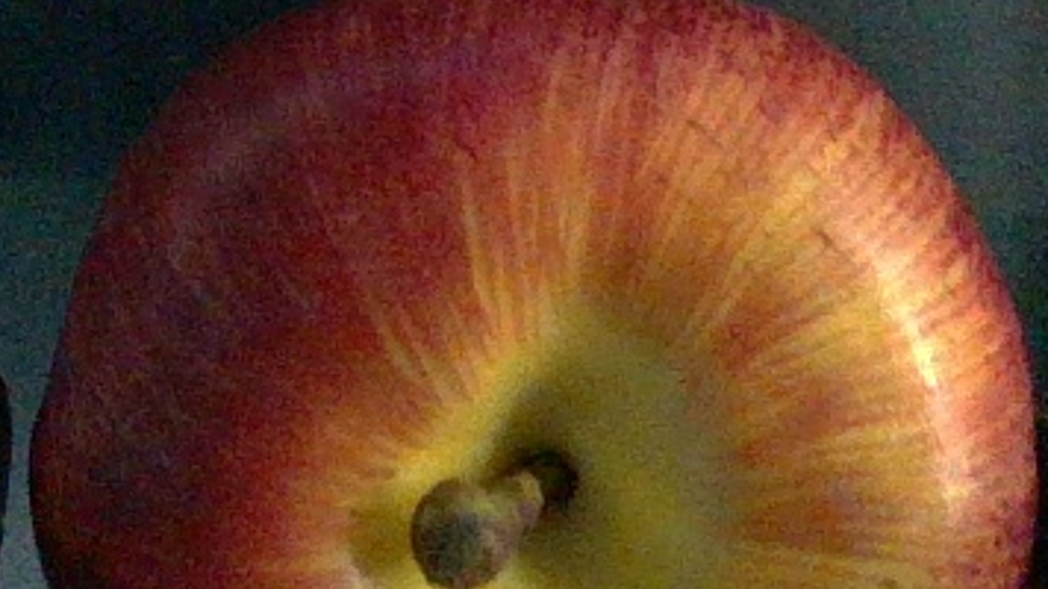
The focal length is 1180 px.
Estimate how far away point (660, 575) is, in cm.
7.2
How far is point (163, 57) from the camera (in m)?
0.139
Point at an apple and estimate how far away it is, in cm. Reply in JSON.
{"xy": [340, 287], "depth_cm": 7.0}
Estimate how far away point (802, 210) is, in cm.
7.1
